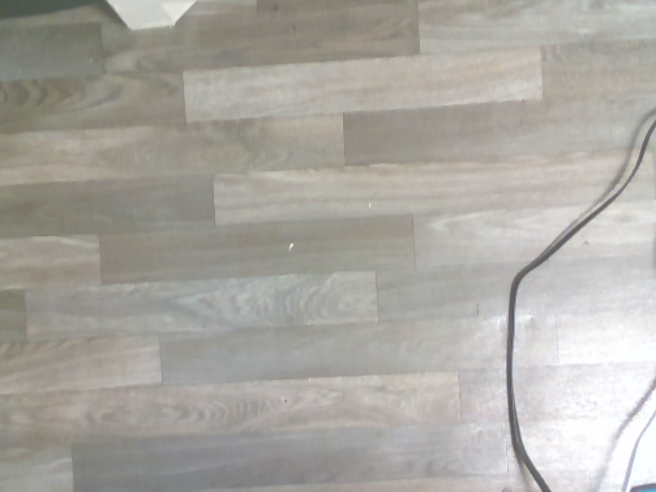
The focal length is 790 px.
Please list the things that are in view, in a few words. Plank floor, dark cable, white object at top edge
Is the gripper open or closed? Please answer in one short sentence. No gripper can be clearly identified in the view, so its state cannot be determined.
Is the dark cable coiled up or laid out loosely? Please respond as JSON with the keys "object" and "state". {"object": "dark cable", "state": "laid out loosely"}
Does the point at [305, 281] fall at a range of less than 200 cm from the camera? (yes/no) Yes
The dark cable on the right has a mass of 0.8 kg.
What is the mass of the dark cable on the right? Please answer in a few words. 0.8 kg
